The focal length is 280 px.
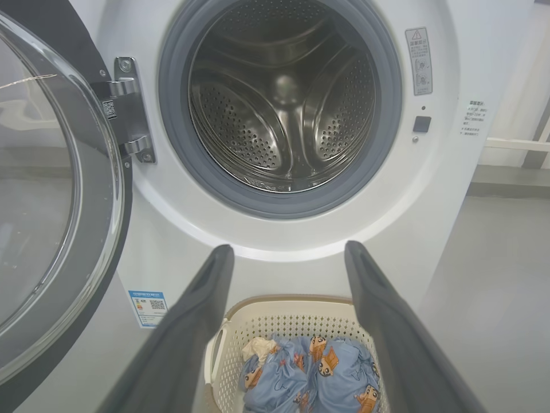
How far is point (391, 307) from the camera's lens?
6.8 cm

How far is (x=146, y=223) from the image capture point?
0.476m

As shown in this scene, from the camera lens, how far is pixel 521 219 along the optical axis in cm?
107.8

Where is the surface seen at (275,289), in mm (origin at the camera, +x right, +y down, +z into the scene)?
(2, 161, 536)

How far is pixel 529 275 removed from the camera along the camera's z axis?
783mm

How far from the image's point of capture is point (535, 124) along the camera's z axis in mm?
1227

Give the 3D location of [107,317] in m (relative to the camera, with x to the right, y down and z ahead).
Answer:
(-0.394, 0.263, 0.673)

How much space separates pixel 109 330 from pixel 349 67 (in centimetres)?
71.3

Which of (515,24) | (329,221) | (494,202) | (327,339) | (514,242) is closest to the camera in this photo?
(515,24)

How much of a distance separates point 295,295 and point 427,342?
500 millimetres

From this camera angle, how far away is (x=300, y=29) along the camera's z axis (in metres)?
0.352

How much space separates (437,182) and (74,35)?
494 millimetres

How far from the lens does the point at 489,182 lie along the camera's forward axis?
1.247 metres

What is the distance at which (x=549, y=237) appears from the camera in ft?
3.138

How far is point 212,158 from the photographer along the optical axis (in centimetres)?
45.0

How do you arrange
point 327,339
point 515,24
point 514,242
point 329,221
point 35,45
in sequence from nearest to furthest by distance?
point 35,45 → point 515,24 → point 329,221 → point 327,339 → point 514,242

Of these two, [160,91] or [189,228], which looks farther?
[189,228]

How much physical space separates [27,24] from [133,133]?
173 millimetres

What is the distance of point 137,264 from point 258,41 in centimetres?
41.9

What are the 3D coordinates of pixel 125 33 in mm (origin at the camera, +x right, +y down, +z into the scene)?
(-186, -216, 366)

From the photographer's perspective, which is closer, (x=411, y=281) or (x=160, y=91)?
(x=160, y=91)

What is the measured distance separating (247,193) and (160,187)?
13.8 centimetres
